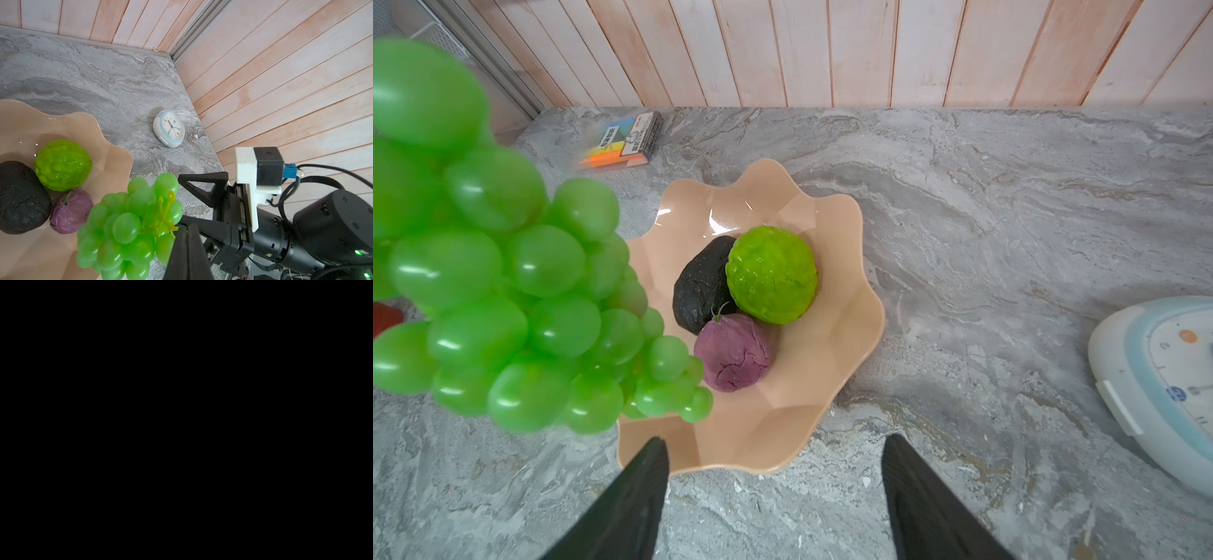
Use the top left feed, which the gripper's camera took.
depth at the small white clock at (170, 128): 44 cm
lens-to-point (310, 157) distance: 53 cm
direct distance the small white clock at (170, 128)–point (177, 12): 34 cm
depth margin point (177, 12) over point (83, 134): 23 cm
